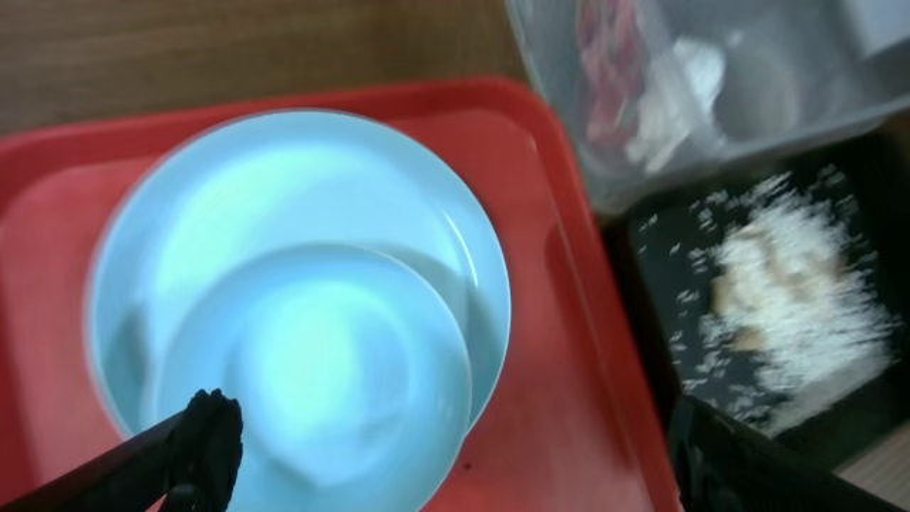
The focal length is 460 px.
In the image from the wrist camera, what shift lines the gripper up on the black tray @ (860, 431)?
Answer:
About 262 millimeters right and 158 millimeters down.
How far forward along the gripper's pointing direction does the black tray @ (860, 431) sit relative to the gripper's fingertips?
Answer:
About 145 millimeters, forward only.
